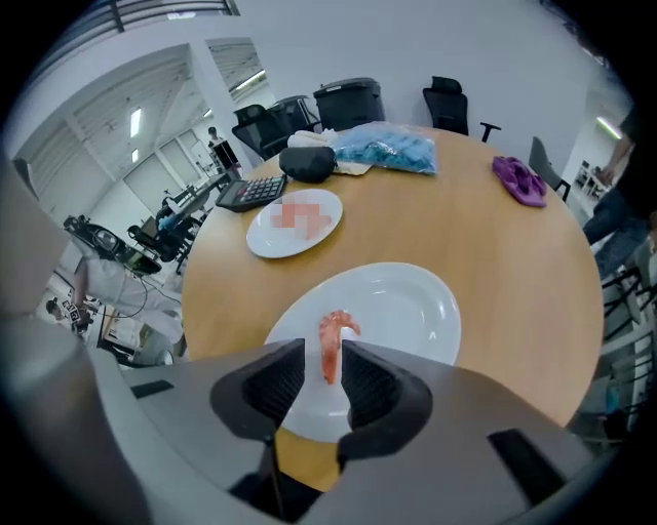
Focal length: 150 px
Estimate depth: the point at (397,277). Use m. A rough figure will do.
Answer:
0.13m.
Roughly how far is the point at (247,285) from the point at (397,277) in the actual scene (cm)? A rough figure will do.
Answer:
17cm.
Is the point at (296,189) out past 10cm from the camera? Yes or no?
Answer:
Yes.
